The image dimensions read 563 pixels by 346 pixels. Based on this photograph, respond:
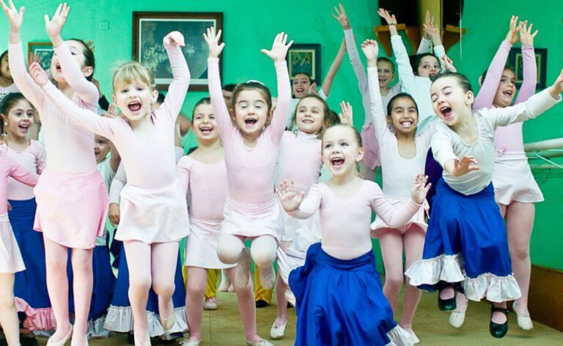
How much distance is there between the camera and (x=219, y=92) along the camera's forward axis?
134 inches

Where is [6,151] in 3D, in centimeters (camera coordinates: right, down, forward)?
(-129, -10, 355)

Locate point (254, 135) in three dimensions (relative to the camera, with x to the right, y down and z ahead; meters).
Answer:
(-0.13, -0.17, 3.49)

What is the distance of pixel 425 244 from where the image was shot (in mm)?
3318

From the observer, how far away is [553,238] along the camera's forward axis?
4188mm

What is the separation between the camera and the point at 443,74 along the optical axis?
3.35 metres

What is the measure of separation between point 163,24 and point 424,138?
261 cm

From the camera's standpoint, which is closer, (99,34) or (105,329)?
(105,329)

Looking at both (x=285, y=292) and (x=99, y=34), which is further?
(x=99, y=34)

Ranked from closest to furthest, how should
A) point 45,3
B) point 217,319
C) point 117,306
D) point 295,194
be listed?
point 295,194, point 117,306, point 217,319, point 45,3

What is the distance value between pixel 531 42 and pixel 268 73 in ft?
7.89

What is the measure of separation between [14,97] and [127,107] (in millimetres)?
790

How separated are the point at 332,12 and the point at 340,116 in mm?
2192

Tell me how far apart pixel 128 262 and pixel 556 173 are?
94.4 inches

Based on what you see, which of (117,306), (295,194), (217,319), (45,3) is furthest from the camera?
(45,3)

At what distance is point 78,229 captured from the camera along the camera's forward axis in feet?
10.8

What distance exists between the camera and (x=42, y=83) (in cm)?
312

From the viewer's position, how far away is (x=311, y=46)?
5777 millimetres

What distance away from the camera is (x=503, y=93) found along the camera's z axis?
13.0 ft

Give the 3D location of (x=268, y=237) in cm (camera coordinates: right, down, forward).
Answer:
(-6, 29, 339)

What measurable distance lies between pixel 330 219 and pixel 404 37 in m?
3.01

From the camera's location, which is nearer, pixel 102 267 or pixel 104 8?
pixel 102 267

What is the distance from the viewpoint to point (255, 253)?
3.32 metres
